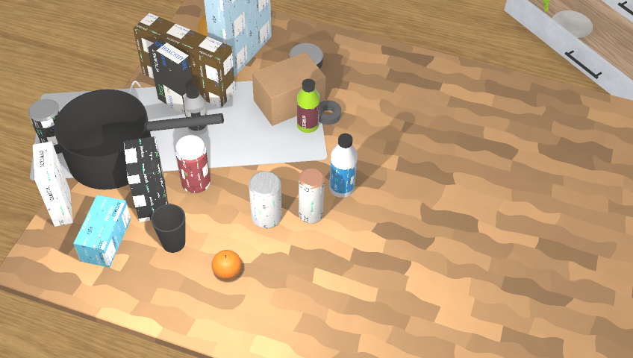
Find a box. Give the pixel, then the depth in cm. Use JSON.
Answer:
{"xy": [285, 86], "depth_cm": 182.7}

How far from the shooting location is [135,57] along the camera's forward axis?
3036 mm

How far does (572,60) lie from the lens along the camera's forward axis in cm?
303.1

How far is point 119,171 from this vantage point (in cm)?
172.0

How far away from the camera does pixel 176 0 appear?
324.3 centimetres

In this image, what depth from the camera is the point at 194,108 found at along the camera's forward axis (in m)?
1.789

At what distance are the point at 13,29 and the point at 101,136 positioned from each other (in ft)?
5.007

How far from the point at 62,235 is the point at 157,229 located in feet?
0.799

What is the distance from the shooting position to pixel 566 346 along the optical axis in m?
1.550

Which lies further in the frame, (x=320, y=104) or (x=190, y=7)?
(x=190, y=7)

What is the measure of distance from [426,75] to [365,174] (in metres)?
0.358

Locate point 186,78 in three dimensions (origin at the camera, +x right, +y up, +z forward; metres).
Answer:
(-0.297, 0.230, 1.820)

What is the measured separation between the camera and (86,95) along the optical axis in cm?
178.0

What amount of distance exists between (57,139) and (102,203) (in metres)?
0.178

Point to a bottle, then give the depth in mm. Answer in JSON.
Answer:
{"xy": [307, 107], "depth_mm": 1800}

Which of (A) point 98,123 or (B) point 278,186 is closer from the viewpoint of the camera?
(B) point 278,186

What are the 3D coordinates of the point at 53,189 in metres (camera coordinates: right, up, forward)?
(-0.531, -0.020, 1.601)

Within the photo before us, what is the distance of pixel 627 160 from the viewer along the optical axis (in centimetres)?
184.2
